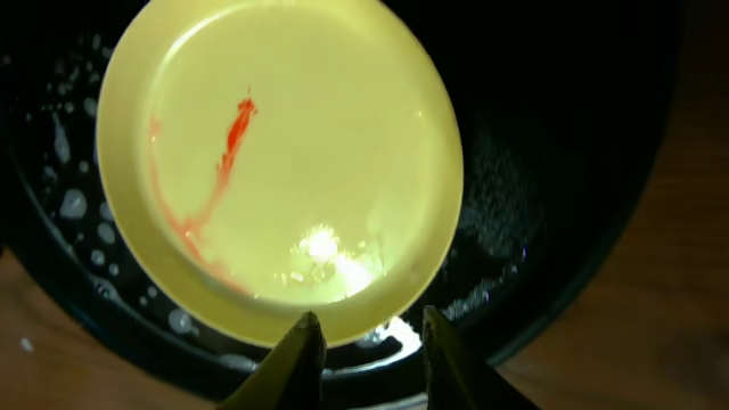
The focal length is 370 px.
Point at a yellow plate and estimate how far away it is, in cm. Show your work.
Position in the image: (279, 141)
Endpoints: (101, 173), (461, 173)
Apparent span = 461 - 101 = 360 px
Real span ≈ 18.5 cm
Depth = focal length × real span / apparent span = 370 × 18.5 / 360 = 19.0 cm
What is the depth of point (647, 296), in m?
0.172
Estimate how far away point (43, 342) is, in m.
0.276
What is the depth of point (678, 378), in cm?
17.9
